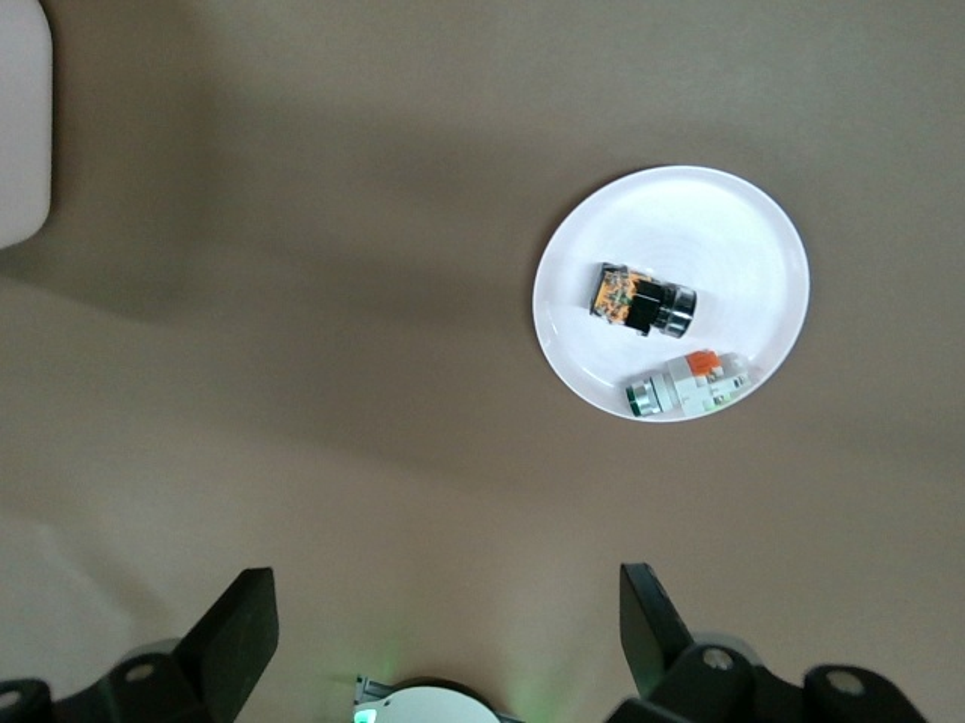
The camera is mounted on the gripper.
finger alignment to the white plate located at (x=695, y=226) ... 15.4 cm right; 12.5 cm up.
the white plate located at (x=695, y=226) forward offset from the fingertips along the gripper's axis ... 24.1 cm.
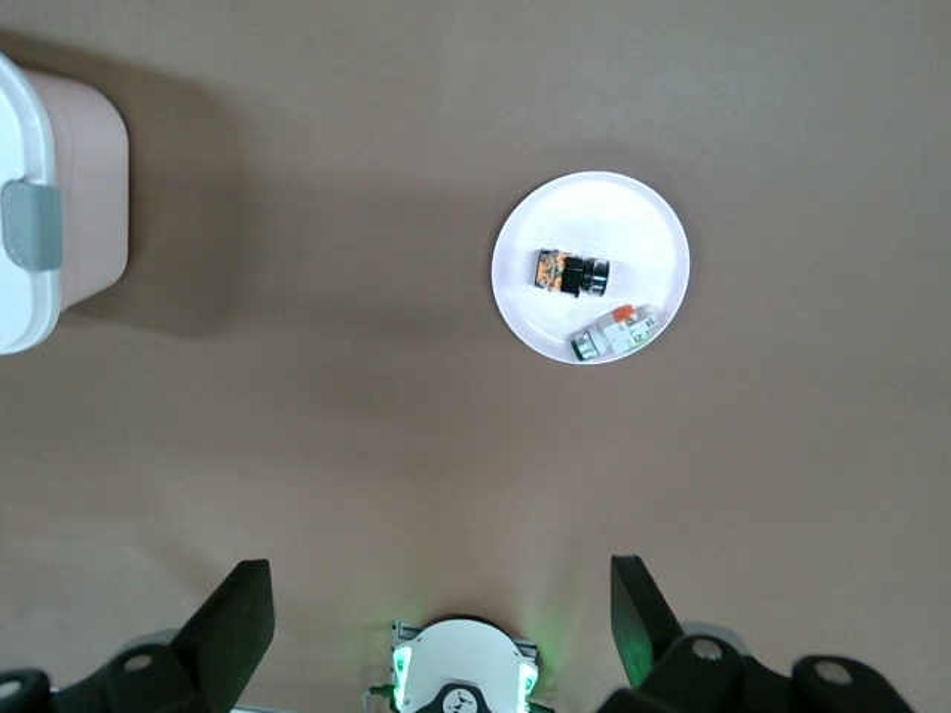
finger alignment to the white plate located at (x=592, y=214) ... 12.0 cm right; 15.0 cm up.
the white plate forward offset from the fingertips along the gripper's axis ... 38.9 cm.
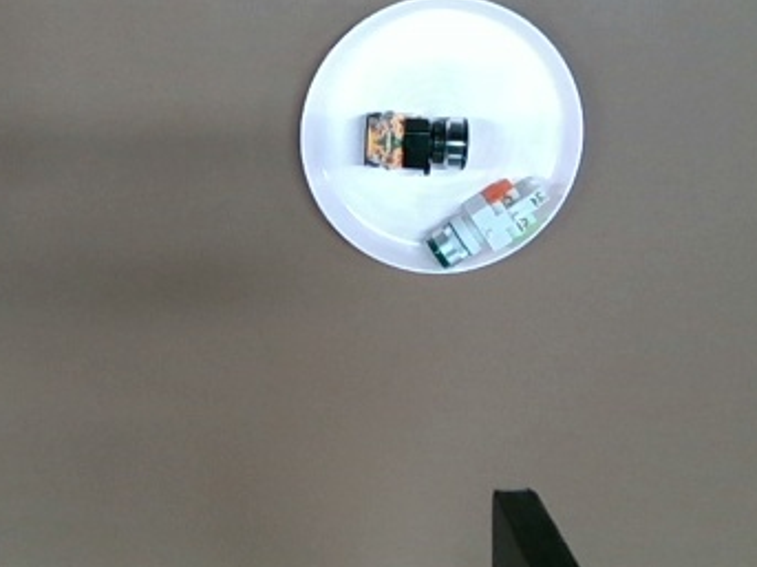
finger alignment to the white plate located at (x=435, y=56) ... 10.6 cm right; 10.6 cm up.
the white plate located at (x=435, y=56) forward offset from the fingertips along the gripper's axis ... 41.2 cm.
